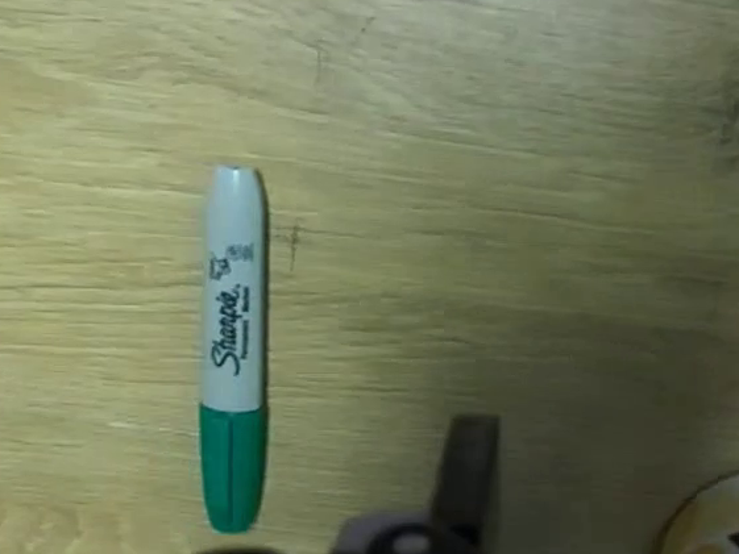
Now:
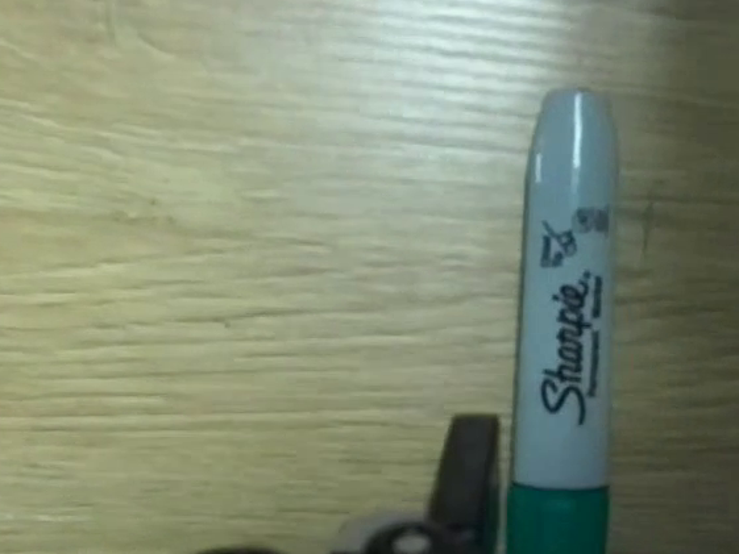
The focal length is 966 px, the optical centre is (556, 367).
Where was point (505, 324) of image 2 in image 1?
[197, 302]
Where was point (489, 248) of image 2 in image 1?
[188, 254]
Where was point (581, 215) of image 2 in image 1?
[232, 249]
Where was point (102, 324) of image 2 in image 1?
out of view
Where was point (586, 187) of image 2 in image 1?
[237, 231]
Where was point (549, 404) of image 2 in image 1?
[216, 362]
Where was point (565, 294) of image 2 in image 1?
[224, 297]
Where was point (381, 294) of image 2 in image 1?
[118, 278]
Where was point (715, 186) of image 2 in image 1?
[340, 224]
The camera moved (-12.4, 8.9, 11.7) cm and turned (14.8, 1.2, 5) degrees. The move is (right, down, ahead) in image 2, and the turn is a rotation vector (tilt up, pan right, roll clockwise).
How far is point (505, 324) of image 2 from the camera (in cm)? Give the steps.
Same point in image 1: (197, 302)
Lens distortion: small
Without the rotation = (197, 302) rotated by (-14.8, -1.2, -5) degrees = (173, 588)
Parallax in x = 173 - 505 = -332 px
Pixels from centre = 173 - 556 = -383 px
Depth = (focal length * move right - pixels from centre * move ahead) / parallax = (966 * (-12.4) - (-383) * 11.7) / (-332) = (-11978.4 - (-4481.1)) / (-332) = -7497.3 / (-332) = 22.6 cm
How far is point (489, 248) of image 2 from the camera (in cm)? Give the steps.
Same point in image 1: (188, 254)
Lens distortion: small
Without the rotation = (188, 254) rotated by (-14.8, -1.2, -5) degrees = (164, 539)
Parallax in x = 164 - 489 = -325 px
Pixels from centre = 164 - 556 = -392 px
Depth = (focal length * move right - pixels from centre * move ahead) / parallax = (966 * (-12.4) - (-392) * 11.7) / (-325) = (-11978.4 - (-4586.4)) / (-325) = -7392 / (-325) = 22.7 cm
